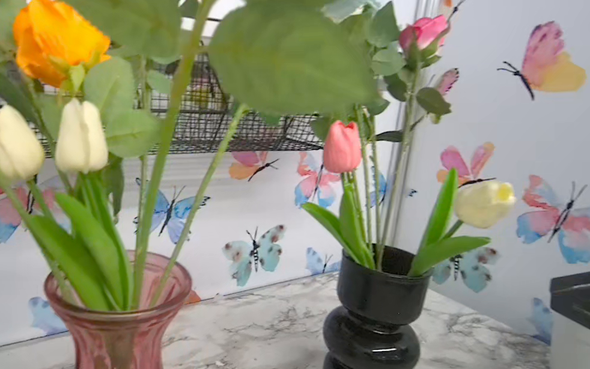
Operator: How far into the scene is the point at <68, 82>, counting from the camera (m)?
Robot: roughly 0.266 metres
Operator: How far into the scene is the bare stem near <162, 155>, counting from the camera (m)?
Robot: roughly 0.202 metres
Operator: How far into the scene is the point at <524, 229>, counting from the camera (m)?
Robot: roughly 0.859 metres
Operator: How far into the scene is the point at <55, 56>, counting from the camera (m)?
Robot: roughly 0.265 metres
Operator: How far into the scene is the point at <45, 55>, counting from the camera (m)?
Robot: roughly 0.266 metres
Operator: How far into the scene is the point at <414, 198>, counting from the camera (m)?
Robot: roughly 1.010 metres
